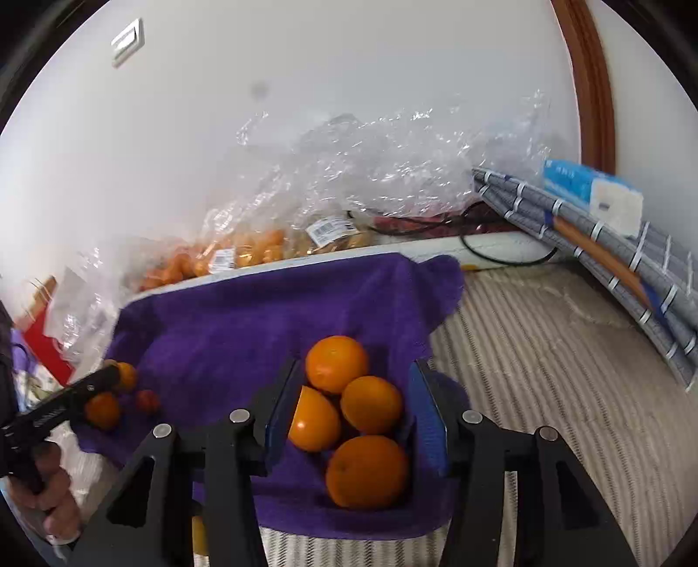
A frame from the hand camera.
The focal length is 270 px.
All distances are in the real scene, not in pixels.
Q: Judging from the image, how far is the point at <325, 248> from the point at <399, 167>? A rough figure will do. Write numbers in words.
A: one hundred forty-five millimetres
Q: Distance of the point at <399, 167> from the lens? A rough figure will do. Write numbers in words.
A: three hundred eleven millimetres
Q: From the point at <440, 224>, how far is the point at <504, 400>? A rough figure will do. Write numbers in words.
A: one hundred ninety-two millimetres
Q: Give the depth of the point at <441, 288> relative to the camera. A rough figure will do. Write numbers in words.
A: two hundred seventeen millimetres
Q: Find the depth of the point at <440, 224>. A rough figure will do. Write numbers in words.
A: two hundred seventy millimetres
Q: What's the range from the camera to the point at <504, 400>? A rough figure will do. Write numbers in words.
A: one hundred forty-three millimetres
Q: distance between the point at <441, 288> and the point at <380, 428>? A rough figure will do. Write numbers in words.
A: one hundred thirty-three millimetres
Q: What's the camera depth reading for the point at <325, 248>? A rough figure will do. Write numbers in words.
A: two hundred eighty-nine millimetres
